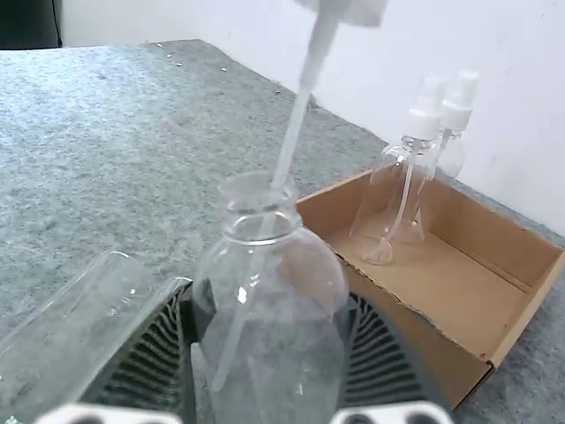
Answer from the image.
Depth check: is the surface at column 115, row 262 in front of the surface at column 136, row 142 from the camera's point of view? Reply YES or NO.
YES
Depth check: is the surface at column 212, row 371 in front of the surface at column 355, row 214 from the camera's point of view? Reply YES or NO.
YES
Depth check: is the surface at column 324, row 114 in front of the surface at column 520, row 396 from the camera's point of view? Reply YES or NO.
NO
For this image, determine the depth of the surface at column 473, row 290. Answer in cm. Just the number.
33.4
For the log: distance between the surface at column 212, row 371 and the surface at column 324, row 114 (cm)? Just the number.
52.2
